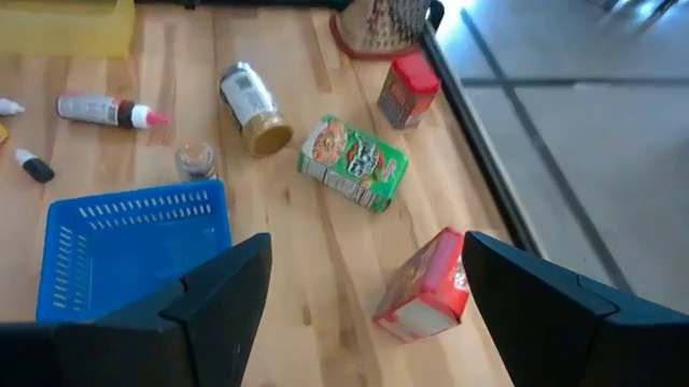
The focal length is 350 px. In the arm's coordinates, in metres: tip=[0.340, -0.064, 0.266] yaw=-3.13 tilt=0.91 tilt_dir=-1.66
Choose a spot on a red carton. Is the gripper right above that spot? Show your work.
Red carton: at (425, 289)
Where the gripper would land: (316, 355)
Offset right in the picture: about 0.074 m
Offset up in the picture: about 0.035 m
Picture right, in the arm's axes = (cos(yaw), sin(yaw)) = (cos(-3.13), sin(-3.13)) = (-1.000, -0.012)
Picture up, in the arm's axes = (-sin(yaw), cos(yaw)) = (0.012, -1.000)
Move = offset right * picture right + offset up * picture up = 0.074 * (-1.000, -0.012) + 0.035 * (0.012, -1.000) = (-0.074, -0.036) m
New position = tip + move = (0.340, -0.064) + (-0.074, -0.036) = (0.266, -0.100) m
Length of the move = sqrt((-0.074)^2 + (-0.036)^2) = 0.082 m
Lined up (within 0.02 m)? 0.082 >= 0.02, so no
